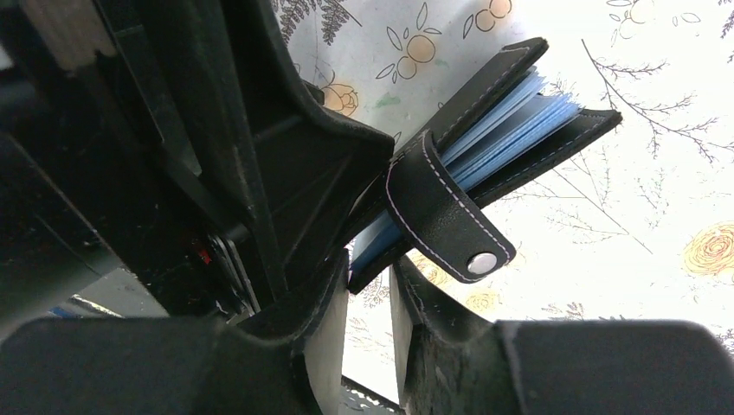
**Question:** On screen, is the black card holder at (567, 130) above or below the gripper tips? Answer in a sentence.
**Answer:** The black card holder at (567, 130) appears above the gripper tips in the image.

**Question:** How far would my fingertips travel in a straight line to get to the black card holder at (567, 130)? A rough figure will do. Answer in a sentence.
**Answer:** Right now, the black card holder is 8 cm from the gripper tips.

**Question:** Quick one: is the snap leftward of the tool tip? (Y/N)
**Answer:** N.

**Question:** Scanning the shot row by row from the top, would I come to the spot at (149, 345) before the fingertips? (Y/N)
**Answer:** N.

